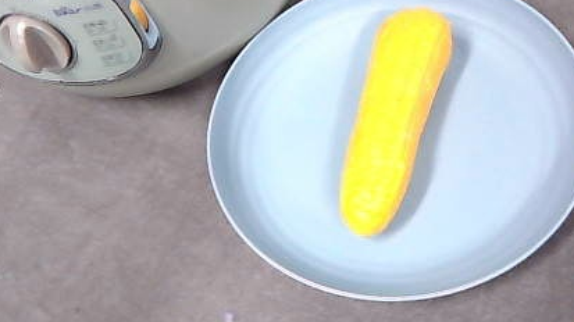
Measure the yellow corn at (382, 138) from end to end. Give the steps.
Actual size ≈ 12.9 cm
Opposite edges: (352, 229), (425, 9)
Apparent size = sqrt((425 - 352)^2 + (229 - 9)^2) = 232 px
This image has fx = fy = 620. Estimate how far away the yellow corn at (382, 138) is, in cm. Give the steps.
Depth = focal length * actual size / apparent size = 620 * 12.9 / 232 = 34.5 cm
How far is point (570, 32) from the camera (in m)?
0.357
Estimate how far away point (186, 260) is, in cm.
36.0
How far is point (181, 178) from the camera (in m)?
0.383
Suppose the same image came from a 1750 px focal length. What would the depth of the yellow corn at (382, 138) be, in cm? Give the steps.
Depth = focal length * actual size / apparent size = 1750 * 12.9 / 232 = 97.3 cm
